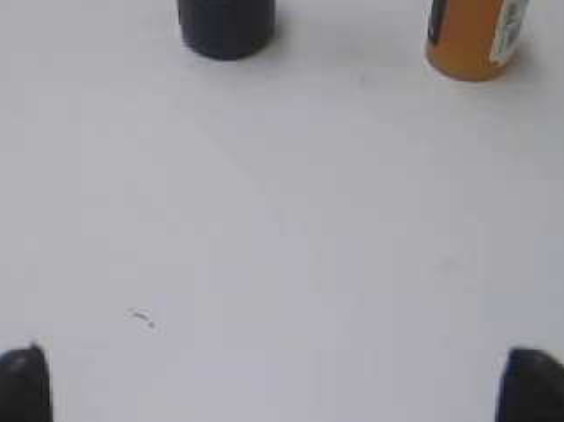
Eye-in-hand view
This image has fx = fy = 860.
<question>What's the camera's distance to the spot at column 248, row 216? Answer in inches.</question>
<answer>16.6 in.</answer>
<question>Which is at less depth: the spot at column 209, row 309 or the spot at column 193, row 75?</question>
<answer>The spot at column 209, row 309.</answer>
<question>Does the spot at column 411, row 45 appear deeper in the image than the spot at column 336, row 248?</question>
<answer>Yes.</answer>
<question>What is the depth value of the spot at column 98, row 292? Answer in inches.</question>
<answer>15.3 in.</answer>
<question>From the camera's point of view, is the spot at column 64, row 334 more than 9 in away?</question>
<answer>Yes.</answer>
<question>Between the spot at column 411, row 45 and the spot at column 193, row 75, how far is it? Answer in inches.</question>
<answer>5.2 in.</answer>
